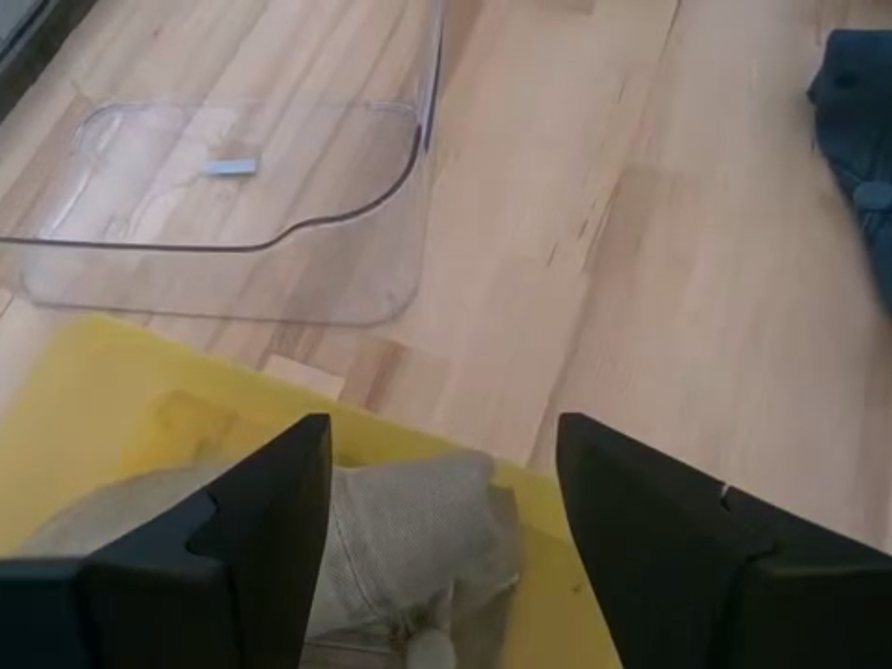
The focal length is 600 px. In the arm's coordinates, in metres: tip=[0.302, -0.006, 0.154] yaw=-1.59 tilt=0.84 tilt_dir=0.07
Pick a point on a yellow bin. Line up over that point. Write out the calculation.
Yellow bin: pixel (131, 407)
Going straight down, the gripper lands at: (457, 566)
Offset right in the picture ≈ -0.159 m
Offset up in the picture ≈ 0.076 m
Picture right, in the arm's axes = (cos(yaw), sin(yaw)) = (cos(-1.59), sin(-1.59)) = (-0.019, -1.000)
Picture up, in the arm's axes = (-sin(yaw), cos(yaw)) = (1.000, -0.019)
Move = offset right * picture right + offset up * picture up = -0.159 * (-0.019, -1.000) + 0.076 * (1.000, -0.019) = (0.079, 0.158) m
Target = tip + move = (0.302, -0.006) + (0.079, 0.158) = (0.381, 0.152) m
Distance to move = sqrt(0.079^2 + 0.158^2) = 0.177 m
Lined up before moving (within 0.02 m)? 0.177 >= 0.02, so no
